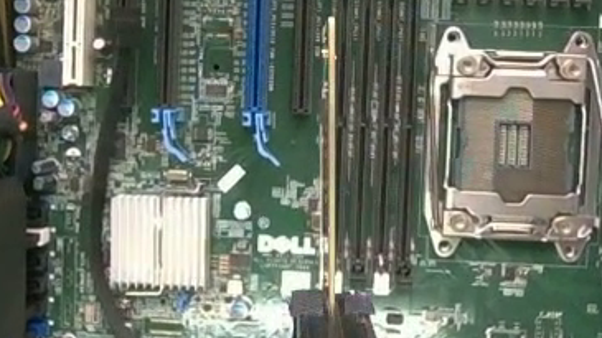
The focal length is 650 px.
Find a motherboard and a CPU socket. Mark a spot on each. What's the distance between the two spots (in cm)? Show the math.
Motherboard: pixel (424, 71), depth: about 29.2 cm
CPU socket: pixel (513, 114), depth: about 28.8 cm
Offset across the image: about 4.3 cm
Depth offset = 29.2 - 28.8 = 0.4 cm
Distance = sqrt(offset across the image^2 + depth offset^2) = sqrt(4.3^2 + 0.4^2) = 4.3 cm
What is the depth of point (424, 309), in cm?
29.6
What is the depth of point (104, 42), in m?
0.290
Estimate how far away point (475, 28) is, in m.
0.290
